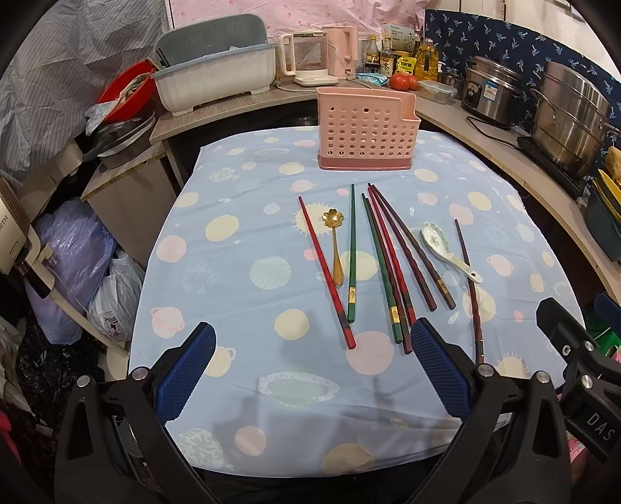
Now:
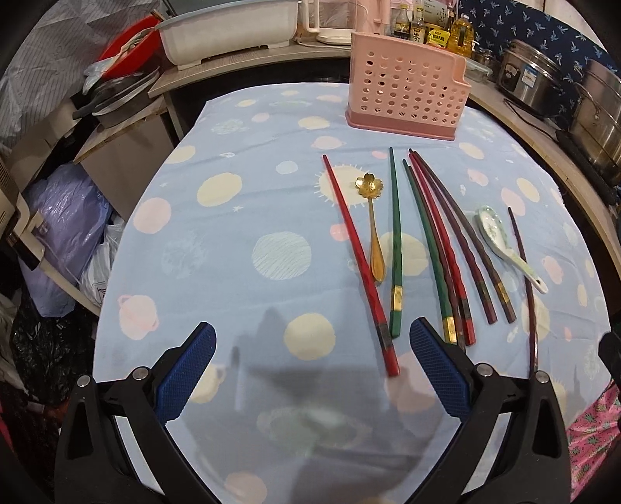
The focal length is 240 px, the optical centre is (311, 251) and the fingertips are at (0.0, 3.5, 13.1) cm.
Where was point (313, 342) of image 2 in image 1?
[294, 328]
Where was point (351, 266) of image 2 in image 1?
[319, 277]
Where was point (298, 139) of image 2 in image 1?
[279, 184]
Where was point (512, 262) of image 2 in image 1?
[451, 263]
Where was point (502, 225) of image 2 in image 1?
[443, 235]
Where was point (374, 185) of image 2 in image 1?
[336, 218]
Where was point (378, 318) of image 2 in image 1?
[338, 310]
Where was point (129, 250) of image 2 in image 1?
[156, 275]
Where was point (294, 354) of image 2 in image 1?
[281, 336]
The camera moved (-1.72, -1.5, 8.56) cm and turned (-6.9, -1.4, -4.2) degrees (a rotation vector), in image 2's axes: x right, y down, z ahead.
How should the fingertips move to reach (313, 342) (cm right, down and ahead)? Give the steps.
Same point in image 1: (294, 328)
Lens distortion: small
Without the rotation = (294, 328) rotated by (6.9, 1.4, 4.2) degrees = (296, 296)
Parallax in y = 296 − 342 = -46 px
Pixels from centre = 296 − 251 = 45 px
Depth = (focal length × move down − pixels from centre × move ahead) / parallax = (240 × (-1.5) − 45 × 8.56) / (-46) = (-360 − 385.2) / (-46) = -745.2 / (-46) = 16.2 cm
Right of the camera ≈ 0.2 cm
Down from the camera ≈ 6.5 cm
From the fingertips = (right, down, depth) − fingertips = (0.2, 6.5, 16.2) − (0.0, 3.5, 13.1) = (0.2, 3.0, 3.1) cm
Is that point where the fingertips would close? no
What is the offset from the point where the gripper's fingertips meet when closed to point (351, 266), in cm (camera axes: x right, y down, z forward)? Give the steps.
Same point in image 1: (319, 277)
Lens distortion: small
Without the rotation = (319, 277) rotated by (6.9, 1.4, 4.2) degrees = (324, 249)
Parallax in x = 324 − 351 = -27 px
Pixels from centre = 324 − 311 = 13 px
Depth = (focal length × move right − pixels from centre × move ahead) / parallax = (240 × (-1.72) − 13 × 8.56) / (-27) = (-412.8 − 111.28) / (-27) = -524.08 / (-27) = 19.4 cm
Right of the camera = (x − centre x) × depth / focal length = (351 − 311) × 19.4 / 240 = 3.2 cm
Down from the camera = (y − centre y) × depth / focal length = (266 − 251) × 19.4 / 240 = 1.2 cm
From the fingertips = (right, down, depth) − fingertips = (3.2, 1.2, 19.4) − (0.0, 3.5, 13.1) = (3.2, -2.3, 6.3) cm
Is that point where the fingertips would close? no
